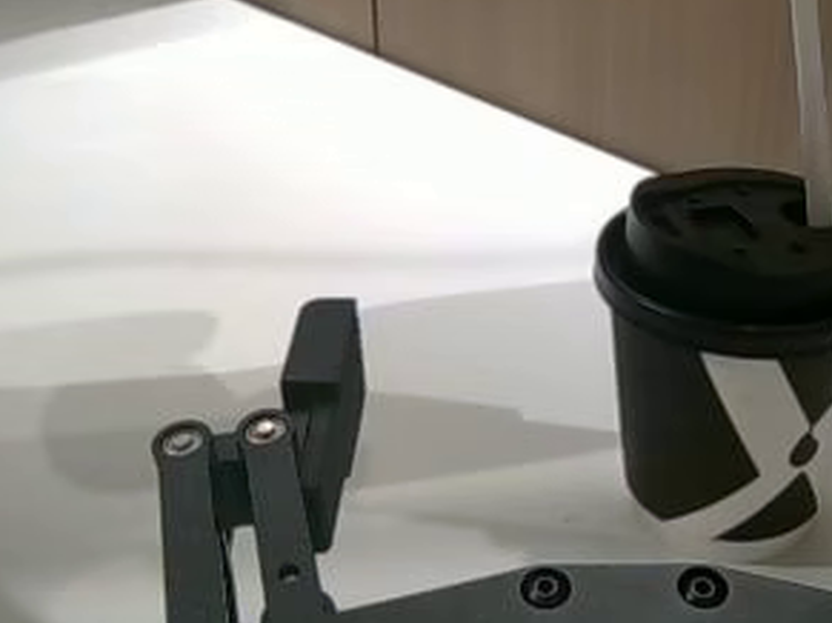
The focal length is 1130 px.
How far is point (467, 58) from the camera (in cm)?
71.9
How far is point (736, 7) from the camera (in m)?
0.546
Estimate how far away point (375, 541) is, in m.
0.371
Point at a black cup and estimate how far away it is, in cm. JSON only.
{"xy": [724, 287], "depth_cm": 31.2}
